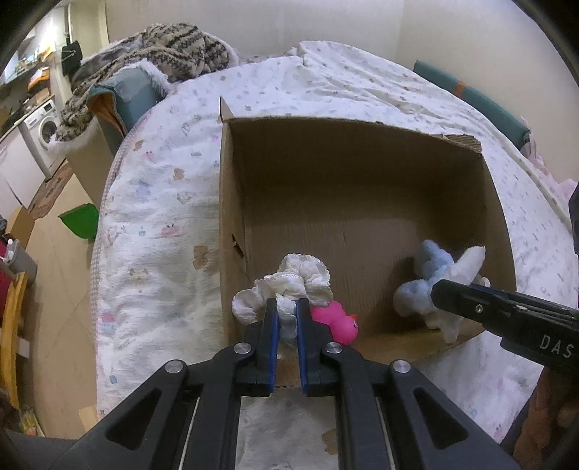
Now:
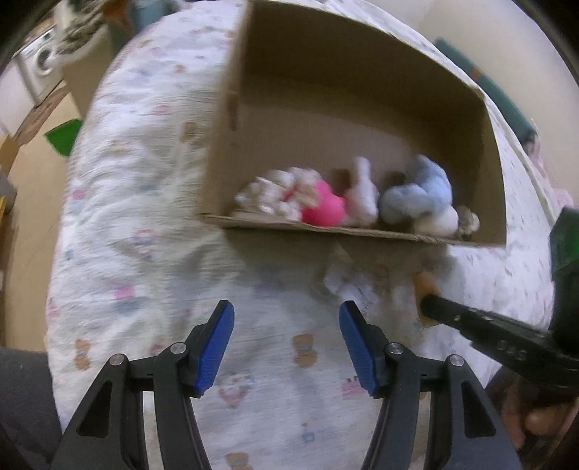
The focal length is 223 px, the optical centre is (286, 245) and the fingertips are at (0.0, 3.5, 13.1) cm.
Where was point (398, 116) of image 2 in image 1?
[399, 194]
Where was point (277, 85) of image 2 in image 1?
[275, 197]
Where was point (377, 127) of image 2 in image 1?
[380, 216]
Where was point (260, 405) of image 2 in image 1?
out of view
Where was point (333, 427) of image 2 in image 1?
out of view
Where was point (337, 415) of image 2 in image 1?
out of view
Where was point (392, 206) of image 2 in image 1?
[403, 305]
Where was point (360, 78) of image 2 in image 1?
[354, 169]
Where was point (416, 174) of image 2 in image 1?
[423, 266]
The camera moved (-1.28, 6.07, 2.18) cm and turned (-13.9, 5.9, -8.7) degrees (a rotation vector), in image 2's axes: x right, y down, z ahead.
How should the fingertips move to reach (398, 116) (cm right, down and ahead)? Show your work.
In image 1: (399, 194)
Lens distortion: too large to triangulate
Depth: about 22.6 cm
Right of the camera: about 14.4 cm
Down from the camera: about -16.6 cm
Offset = (right, down, depth) - fingertips = (14.4, -16.6, 22.6) - (0.0, 3.5, 13.1) = (14.4, -20.1, 9.5) cm
Would the fingertips close on that exact spot? no
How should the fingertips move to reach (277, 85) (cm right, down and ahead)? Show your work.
In image 1: (275, 197)
Lens distortion: too large to triangulate
Depth: about 19.5 cm
Right of the camera: about -1.0 cm
Down from the camera: about -17.2 cm
Offset = (right, down, depth) - fingertips = (-1.0, -17.2, 19.5) - (0.0, 3.5, 13.1) = (-1.0, -20.7, 6.4) cm
Would the fingertips close on that exact spot? no
